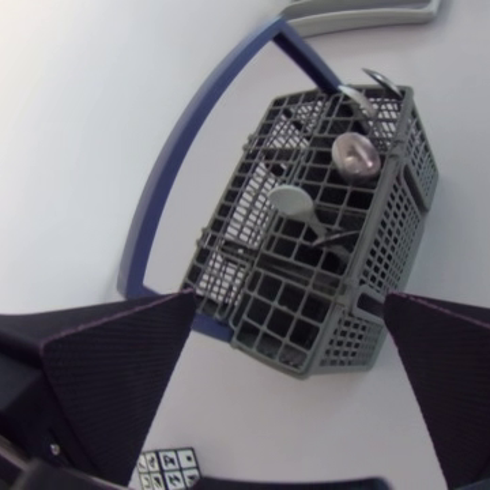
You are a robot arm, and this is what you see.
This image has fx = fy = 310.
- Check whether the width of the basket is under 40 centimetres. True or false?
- true
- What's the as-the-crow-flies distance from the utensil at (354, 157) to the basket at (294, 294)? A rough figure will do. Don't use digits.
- ten centimetres
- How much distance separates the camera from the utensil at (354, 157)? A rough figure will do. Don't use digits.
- nineteen centimetres
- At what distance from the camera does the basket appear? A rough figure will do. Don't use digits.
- nineteen centimetres
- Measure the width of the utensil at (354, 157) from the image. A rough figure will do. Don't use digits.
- three centimetres
